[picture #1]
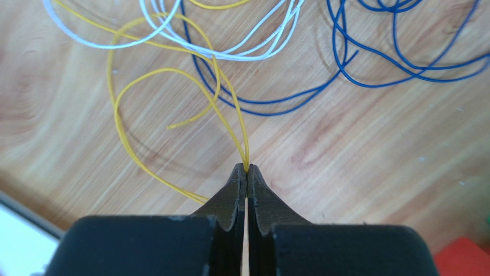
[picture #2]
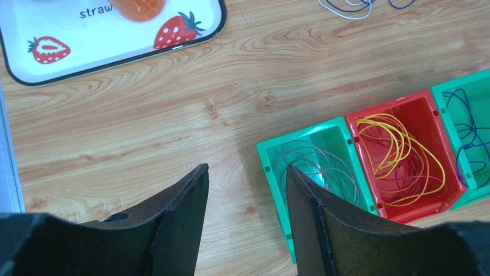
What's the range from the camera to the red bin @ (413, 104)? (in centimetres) 34.5 cm
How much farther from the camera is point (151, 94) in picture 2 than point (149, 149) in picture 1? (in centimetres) 21.4 cm
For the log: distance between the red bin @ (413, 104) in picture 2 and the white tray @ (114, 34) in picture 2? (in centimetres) 47.1 cm
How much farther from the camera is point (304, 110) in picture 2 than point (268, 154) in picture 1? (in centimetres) 21.5 cm
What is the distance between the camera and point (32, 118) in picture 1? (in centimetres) 18.2 cm
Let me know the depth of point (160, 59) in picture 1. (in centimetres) 16.7 cm
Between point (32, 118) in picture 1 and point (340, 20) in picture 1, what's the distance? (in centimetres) 22.7 cm
